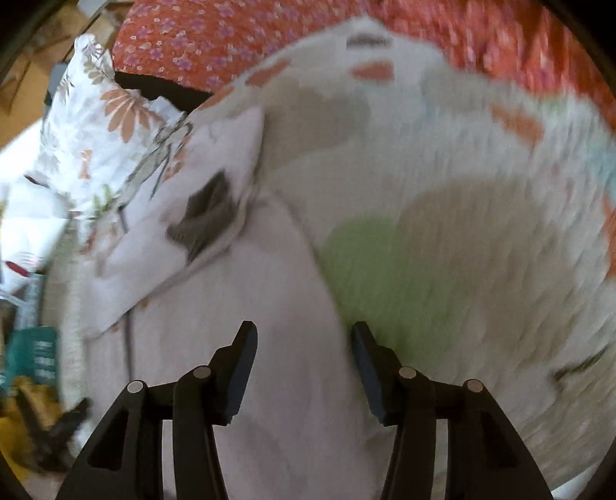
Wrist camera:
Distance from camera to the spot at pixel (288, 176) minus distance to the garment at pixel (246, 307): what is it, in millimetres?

38 mm.

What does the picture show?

A black two-fingered gripper is over a pale pinkish-grey garment lying on a patterned sheet, with a floral pillow and red floral fabric behind it.

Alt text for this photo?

Gripper above a pale garment on a patterned bed sheet.

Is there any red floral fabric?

Yes, at the top.

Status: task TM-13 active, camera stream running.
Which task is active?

TM-13

